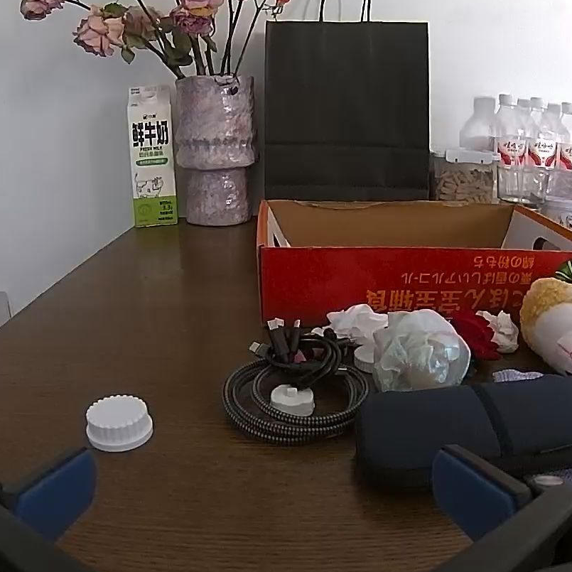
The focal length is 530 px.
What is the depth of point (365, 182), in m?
0.78
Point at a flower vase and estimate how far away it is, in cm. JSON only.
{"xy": [217, 153], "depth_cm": 78.6}
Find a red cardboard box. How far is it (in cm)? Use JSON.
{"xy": [410, 256], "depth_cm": 42.5}
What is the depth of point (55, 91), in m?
0.89
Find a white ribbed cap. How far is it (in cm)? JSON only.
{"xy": [118, 422], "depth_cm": 29.3}
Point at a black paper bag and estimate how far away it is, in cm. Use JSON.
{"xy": [347, 89], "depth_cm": 74.2}
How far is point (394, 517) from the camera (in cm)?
23.8
